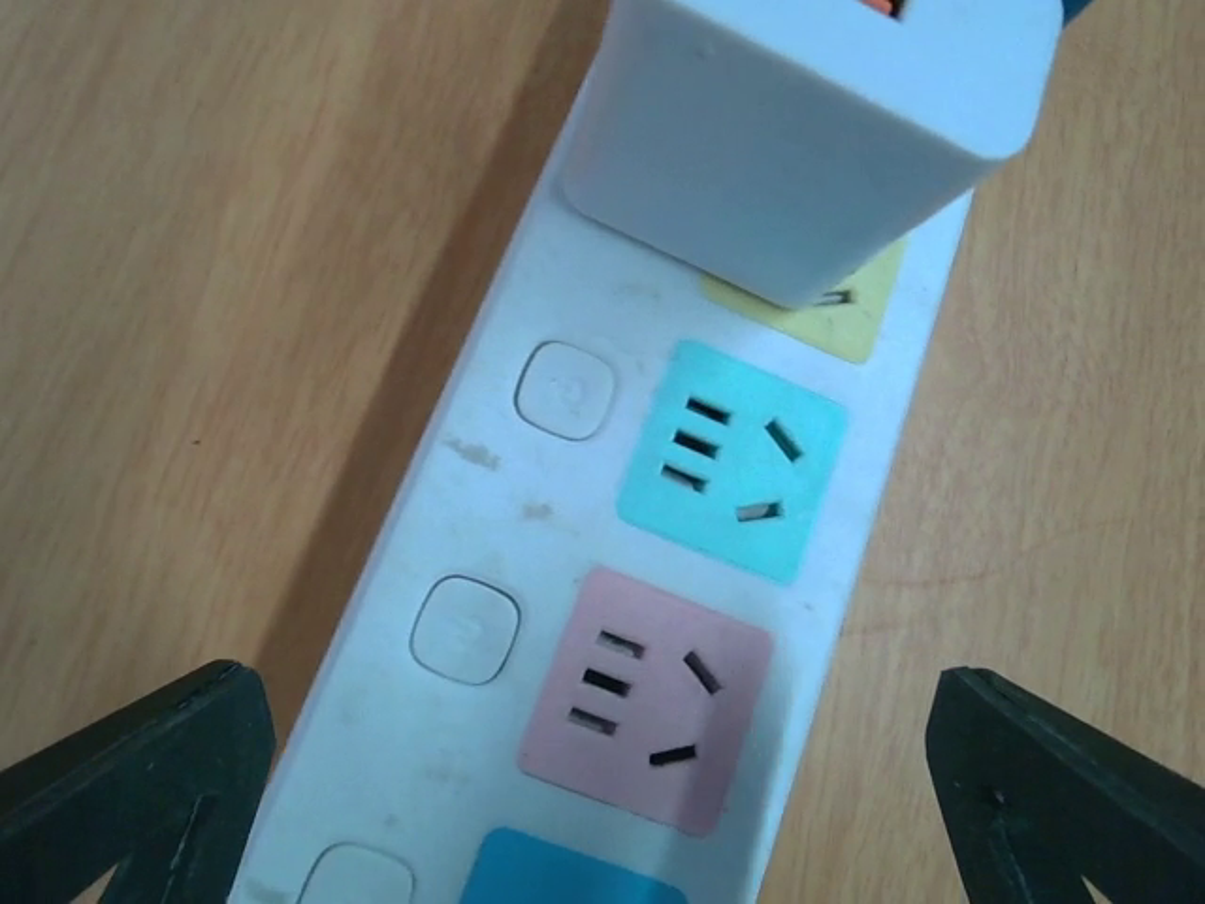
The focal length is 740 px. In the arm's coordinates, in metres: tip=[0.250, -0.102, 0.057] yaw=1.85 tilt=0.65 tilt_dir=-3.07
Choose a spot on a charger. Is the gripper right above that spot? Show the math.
Charger: at (763, 140)
Spot straight below the gripper: (581, 684)
Offset right in the picture ~ 0.018 m
Offset up in the picture ~ 0.071 m
Picture right, in the arm's axes = (cos(yaw), sin(yaw)) = (cos(1.85), sin(1.85)) = (-0.276, 0.961)
Picture up, in the arm's axes = (-sin(yaw), cos(yaw)) = (-0.961, -0.276)
Move = offset right * picture right + offset up * picture up = 0.018 * (-0.276, 0.961) + 0.071 * (-0.961, -0.276) = (-0.073, -0.002) m
Target = tip + move = (0.250, -0.102) + (-0.073, -0.002) = (0.177, -0.104) m
Distance to move = sqrt((-0.073)**2 + (-0.002)**2) = 0.073 m
Lined up (within 0.02 m)? 0.073 >= 0.02, so no
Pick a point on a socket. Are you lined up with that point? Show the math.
Socket: at (735, 460)
Spot straight below the gripper: (581, 684)
Offset right in the picture ~ 0.026 m
Offset up in the picture ~ 0.037 m
Picture right, in the arm's axes = (cos(yaw), sin(yaw)) = (cos(1.85), sin(1.85)) = (-0.276, 0.961)
Picture up, in the arm's axes = (-sin(yaw), cos(yaw)) = (-0.961, -0.276)
Move = offset right * picture right + offset up * picture up = 0.026 * (-0.276, 0.961) + 0.037 * (-0.961, -0.276) = (-0.043, 0.015) m
Target = tip + move = (0.250, -0.102) + (-0.043, 0.015) = (0.207, -0.087) m
Distance to move = sqrt((-0.043)**2 + 0.015**2) = 0.046 m
Lined up (within 0.02 m)? 0.046 >= 0.02, so no
